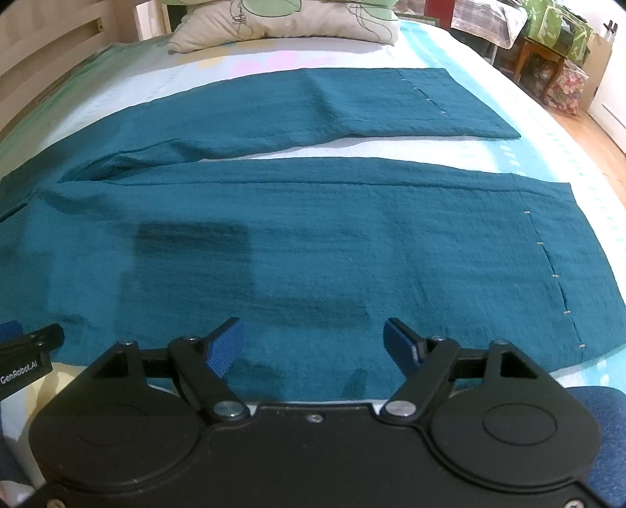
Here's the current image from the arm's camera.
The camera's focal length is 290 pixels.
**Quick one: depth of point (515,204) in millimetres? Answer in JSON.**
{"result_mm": 246}

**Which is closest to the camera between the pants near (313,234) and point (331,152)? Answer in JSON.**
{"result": "pants near (313,234)"}

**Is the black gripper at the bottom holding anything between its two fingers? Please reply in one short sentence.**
No, its fingers are spread apart with nothing gripped between them.

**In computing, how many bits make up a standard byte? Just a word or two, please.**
Eight bits

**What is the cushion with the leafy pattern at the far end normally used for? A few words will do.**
Resting your head while sleeping

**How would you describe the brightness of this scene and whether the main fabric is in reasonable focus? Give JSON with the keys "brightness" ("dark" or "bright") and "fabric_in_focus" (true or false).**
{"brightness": "bright", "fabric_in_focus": true}

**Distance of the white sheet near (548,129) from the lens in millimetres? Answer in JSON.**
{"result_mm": 375}

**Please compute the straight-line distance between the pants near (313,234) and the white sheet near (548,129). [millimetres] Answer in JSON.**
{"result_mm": 517}

